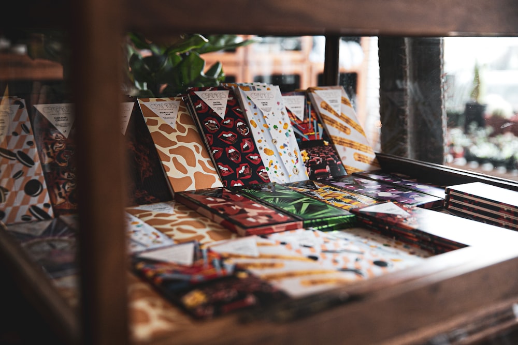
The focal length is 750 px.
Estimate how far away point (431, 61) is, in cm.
121.6
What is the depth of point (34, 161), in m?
0.879
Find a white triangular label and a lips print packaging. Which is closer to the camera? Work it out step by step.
White triangular label: at (173, 254), depth ≈ 72.3 cm
Lips print packaging: at (227, 136), depth ≈ 100.2 cm
Compare the depths: 72.3 < 100.2
Closer to the camera: white triangular label
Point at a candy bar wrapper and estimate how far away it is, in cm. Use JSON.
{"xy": [352, 251], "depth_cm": 77.5}
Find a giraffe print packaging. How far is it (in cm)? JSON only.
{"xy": [178, 145], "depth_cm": 97.7}
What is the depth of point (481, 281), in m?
0.709
